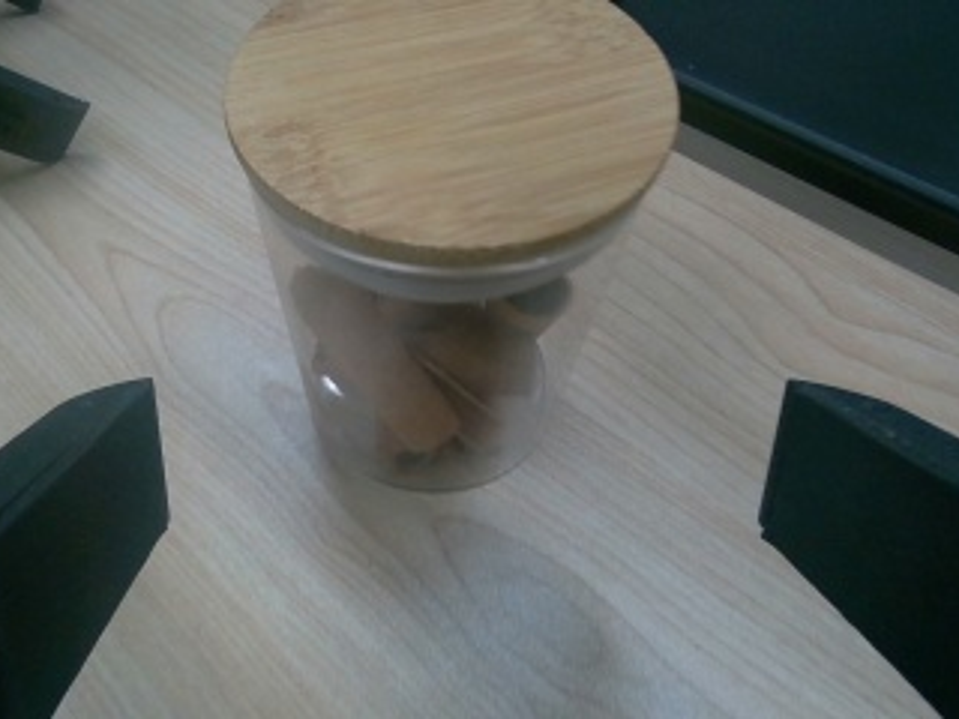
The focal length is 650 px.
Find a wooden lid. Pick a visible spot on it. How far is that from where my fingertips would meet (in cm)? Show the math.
Where the fingertips would meet: at (455, 396), depth ~ 11.2 cm
Wooden lid: at (451, 127), depth ~ 9.2 cm
Ahead = object depth - fingertip depth = 9.2 - 11.2 = -2.0 cm
Right of the fingertips ~ -0.2 cm
Down from the fingertips ~ -3.9 cm
Distance = sqrt(ahead**2 + right**2 + down**2) = sqrt((-2.0)**2 + (-0.2)**2 + (-3.9)**2) = 4.4 cm
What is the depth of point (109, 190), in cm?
21.0
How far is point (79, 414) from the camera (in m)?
0.08
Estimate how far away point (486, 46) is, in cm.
10.2
